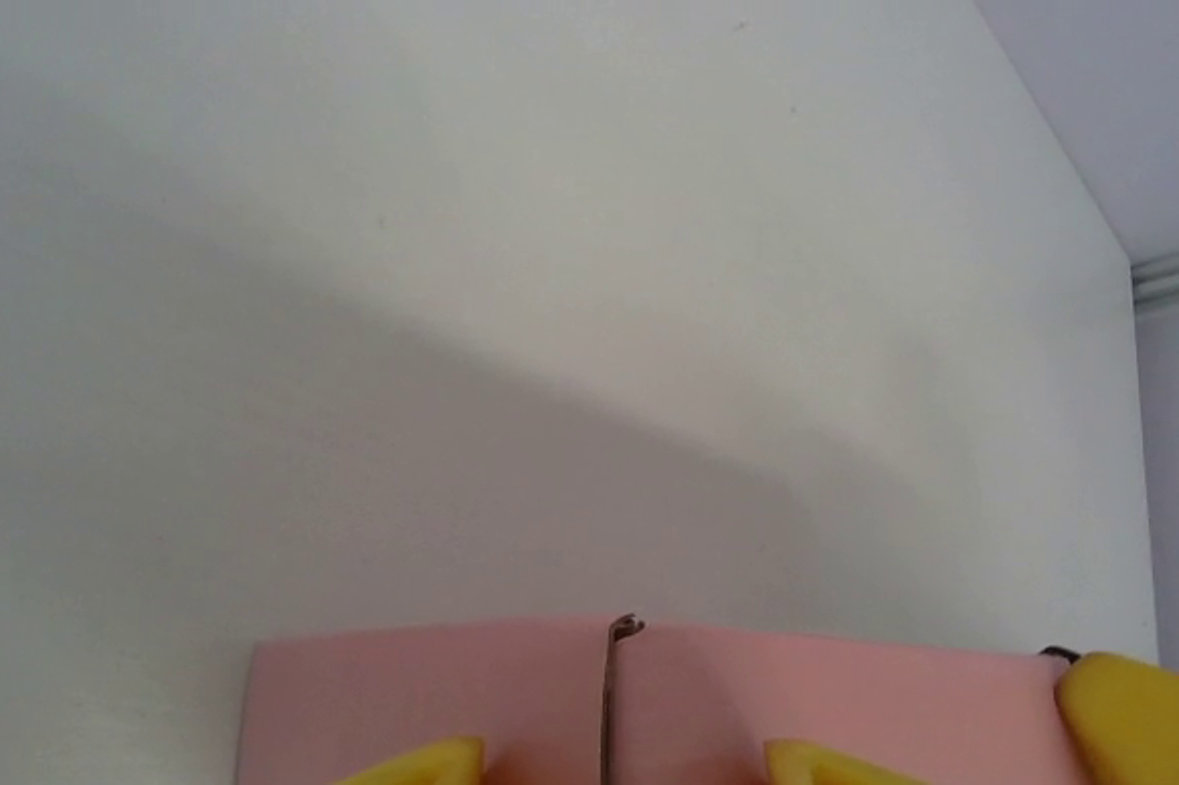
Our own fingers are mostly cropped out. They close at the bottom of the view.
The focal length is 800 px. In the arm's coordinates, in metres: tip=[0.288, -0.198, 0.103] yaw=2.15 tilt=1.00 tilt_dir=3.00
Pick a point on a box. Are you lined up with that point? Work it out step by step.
Box: at (363, 688)
Going straight down, the gripper lands at: (633, 779)
Error right in the image: about -0.008 m
Error up in the image: about 0.010 m
Image right, in the arm's axes = (cos(yaw), sin(yaw)) = (cos(2.15), sin(2.15)) = (-0.547, 0.837)
Image up, in the arm's axes = (-sin(yaw), cos(yaw)) = (-0.837, -0.547)
Move = error right * image right + error up * image up = -0.008 * (-0.547, 0.837) + 0.010 * (-0.837, -0.547) = (-0.004, -0.012) m
Goal = tip + move = (0.288, -0.198) + (-0.004, -0.012) = (0.284, -0.210) m
Length of the move = sqrt((-0.004)^2 + (-0.012)^2) = 0.013 m
Lined up (within 0.02 m)? 0.013 < 0.02, so yes
